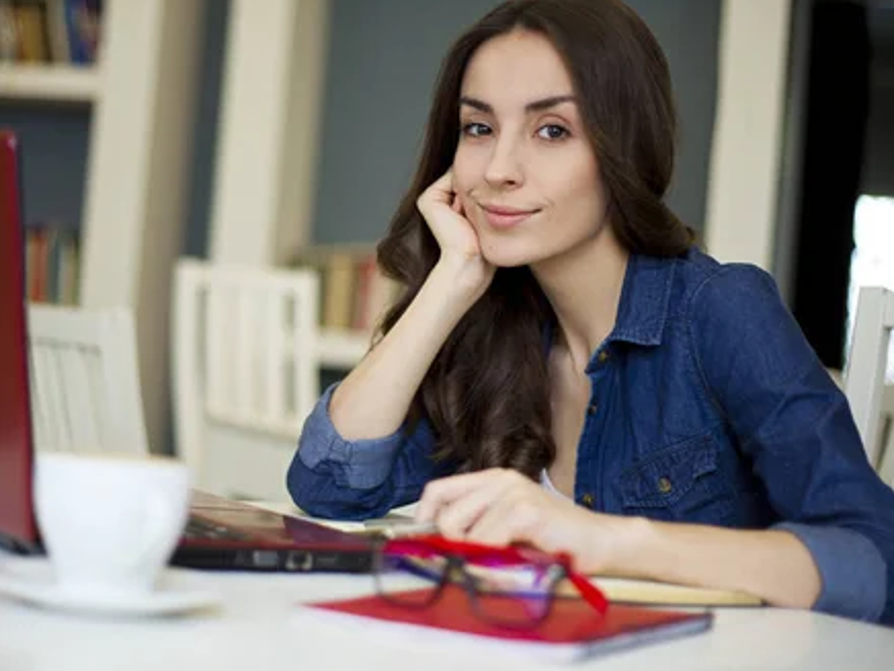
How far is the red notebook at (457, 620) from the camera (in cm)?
79.0
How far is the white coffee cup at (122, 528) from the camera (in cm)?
74.3
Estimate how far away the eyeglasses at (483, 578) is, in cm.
87.4
